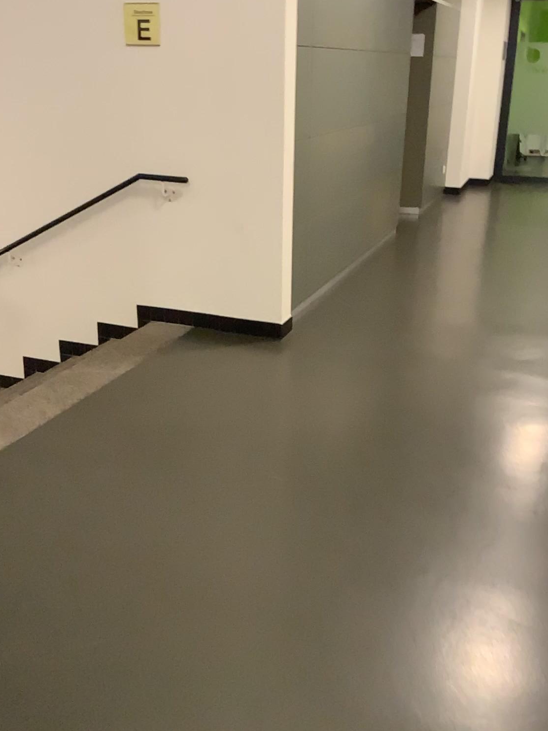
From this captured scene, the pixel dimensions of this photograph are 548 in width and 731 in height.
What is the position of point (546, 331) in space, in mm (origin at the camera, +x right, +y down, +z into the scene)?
(1633, -202, 4679)

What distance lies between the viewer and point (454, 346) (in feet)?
14.5

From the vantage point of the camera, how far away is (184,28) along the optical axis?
13.7 ft

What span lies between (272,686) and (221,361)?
2.38 meters

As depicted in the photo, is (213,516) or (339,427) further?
(339,427)

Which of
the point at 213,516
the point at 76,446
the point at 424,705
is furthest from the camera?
the point at 76,446

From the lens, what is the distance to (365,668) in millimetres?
2080

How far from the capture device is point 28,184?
4.88m

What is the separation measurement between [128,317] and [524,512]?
9.64 feet

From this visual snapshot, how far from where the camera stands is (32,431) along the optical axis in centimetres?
338

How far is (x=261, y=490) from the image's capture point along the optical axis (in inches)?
116

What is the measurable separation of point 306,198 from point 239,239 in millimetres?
572

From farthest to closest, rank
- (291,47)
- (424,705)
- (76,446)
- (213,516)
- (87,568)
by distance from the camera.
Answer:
(291,47), (76,446), (213,516), (87,568), (424,705)

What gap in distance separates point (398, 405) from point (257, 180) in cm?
153

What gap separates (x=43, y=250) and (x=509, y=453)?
10.5 ft

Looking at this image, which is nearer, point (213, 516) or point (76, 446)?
point (213, 516)

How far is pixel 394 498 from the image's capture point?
2.90 m

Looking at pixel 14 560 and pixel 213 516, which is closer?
pixel 14 560

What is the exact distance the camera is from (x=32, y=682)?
2.02 meters

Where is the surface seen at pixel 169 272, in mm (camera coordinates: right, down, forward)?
(-633, -562, 4748)

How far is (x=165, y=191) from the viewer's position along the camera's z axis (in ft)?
15.0

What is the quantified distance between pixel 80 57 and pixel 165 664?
3.59 metres

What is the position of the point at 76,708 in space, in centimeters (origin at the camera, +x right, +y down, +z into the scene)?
(-48, 84, 194)
